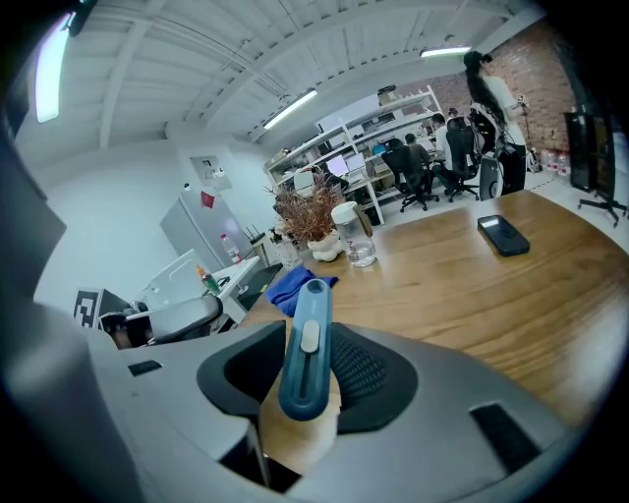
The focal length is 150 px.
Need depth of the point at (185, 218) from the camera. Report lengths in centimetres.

around 108.5 cm

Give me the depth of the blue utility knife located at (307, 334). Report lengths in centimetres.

around 10.4 cm

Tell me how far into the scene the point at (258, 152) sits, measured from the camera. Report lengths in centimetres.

around 322.0 cm

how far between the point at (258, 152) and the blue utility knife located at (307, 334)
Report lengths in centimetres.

around 423.8 cm

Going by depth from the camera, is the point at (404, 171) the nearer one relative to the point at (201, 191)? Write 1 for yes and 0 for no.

0

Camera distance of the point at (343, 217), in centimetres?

around 32.7 cm

